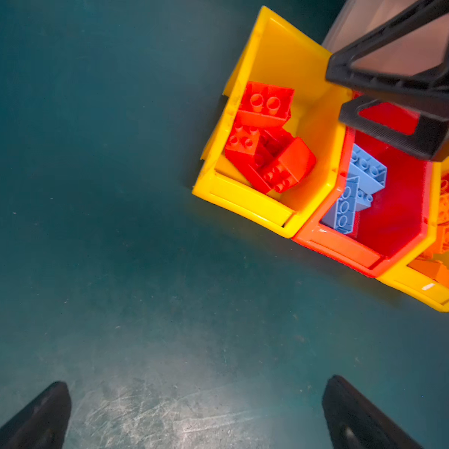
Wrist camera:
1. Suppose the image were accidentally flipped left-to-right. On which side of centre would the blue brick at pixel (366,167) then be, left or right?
left
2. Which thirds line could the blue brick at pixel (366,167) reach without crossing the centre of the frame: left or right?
right
